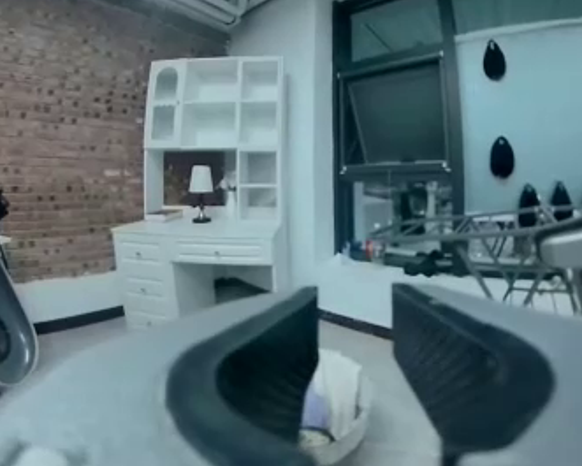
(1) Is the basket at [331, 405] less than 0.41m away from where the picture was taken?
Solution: nope
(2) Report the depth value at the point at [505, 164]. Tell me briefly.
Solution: Approximately 1.24m.
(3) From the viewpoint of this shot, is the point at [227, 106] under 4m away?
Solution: yep
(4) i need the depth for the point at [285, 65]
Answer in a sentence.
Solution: The camera is 1.84m from the point at [285, 65].
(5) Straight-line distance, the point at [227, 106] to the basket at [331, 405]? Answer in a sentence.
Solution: That's roughly 1.86m.
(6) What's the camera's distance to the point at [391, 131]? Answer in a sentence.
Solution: I'd say 1.85m.
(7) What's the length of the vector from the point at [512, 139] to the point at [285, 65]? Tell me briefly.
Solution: Around 1.74m.
